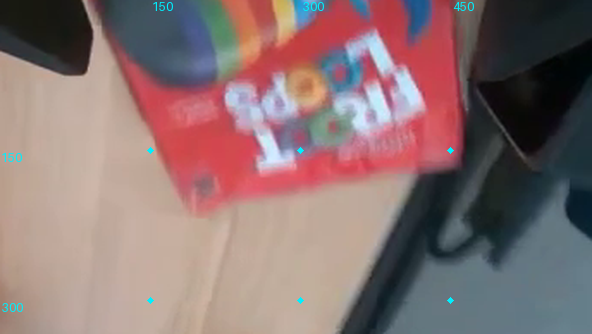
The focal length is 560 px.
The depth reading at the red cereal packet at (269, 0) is 112mm.
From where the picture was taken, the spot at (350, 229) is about 207mm away.
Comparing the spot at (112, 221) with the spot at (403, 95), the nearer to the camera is the spot at (403, 95).
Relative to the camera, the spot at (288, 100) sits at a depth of 127mm.
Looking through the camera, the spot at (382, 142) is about 134mm away.
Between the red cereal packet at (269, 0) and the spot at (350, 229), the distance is 113mm.
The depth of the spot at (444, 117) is 130mm.
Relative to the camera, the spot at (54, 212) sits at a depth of 195mm.
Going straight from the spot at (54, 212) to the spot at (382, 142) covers 122mm.
